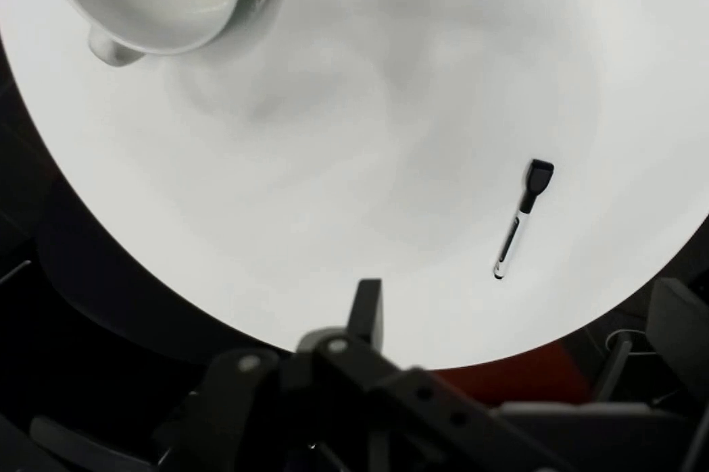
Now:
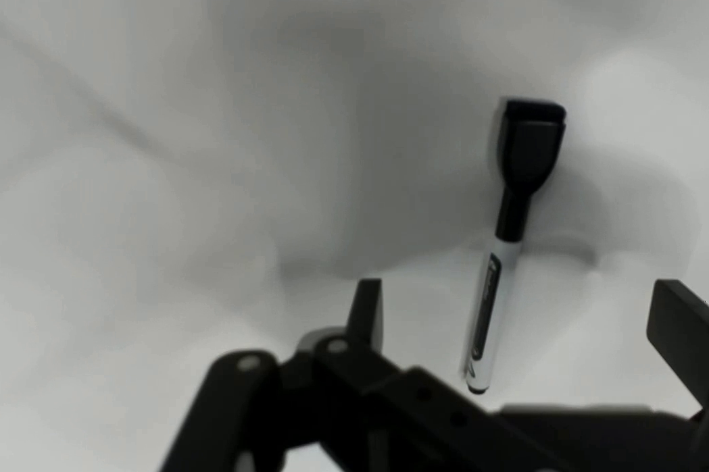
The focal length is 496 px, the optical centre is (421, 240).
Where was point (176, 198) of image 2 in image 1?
[401, 170]
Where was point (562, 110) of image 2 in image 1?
[553, 166]
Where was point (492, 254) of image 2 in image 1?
[516, 217]
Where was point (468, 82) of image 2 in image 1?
[520, 150]
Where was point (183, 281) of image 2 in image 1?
[390, 202]
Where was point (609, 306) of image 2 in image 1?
[563, 251]
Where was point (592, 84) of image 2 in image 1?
[566, 159]
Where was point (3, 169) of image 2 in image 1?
[345, 148]
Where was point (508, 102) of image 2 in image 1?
[533, 160]
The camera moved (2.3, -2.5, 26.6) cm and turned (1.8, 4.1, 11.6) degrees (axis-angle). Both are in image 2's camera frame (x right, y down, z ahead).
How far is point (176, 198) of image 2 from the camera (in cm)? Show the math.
Match in image 1: (401, 170)
Lens distortion: small
Corrected for the turn = (401, 170) rotated by (-1.8, -4.1, -11.6) degrees = (353, 194)
Disparity in x = 353 - 176 = 177 px
Pixels from centre = 353 - 421 = -68 px
Depth = (focal length · move right - pixels from centre · move ahead) / disparity = (496 · 2.3 - (-68) · 26.6) / 177 = (1140.8 - (-1808.8)) / 177 = 2949.6 / 177 = 16.7 cm
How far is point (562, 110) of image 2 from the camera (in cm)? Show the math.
Match in image 1: (553, 166)
Lens distortion: small
Corrected for the turn = (553, 166) rotated by (-1.8, -4.1, -11.6) degrees = (500, 162)
Disparity in x = 500 - 562 = -62 px
Pixels from centre = 500 - 421 = 79 px
Depth = (focal length · move right - pixels from centre · move ahead) / disparity = (496 · 2.3 - 79 · 26.6) / (-62) = (1140.8 - 2101.4) / (-62) = -960.6 / (-62) = 15.5 cm
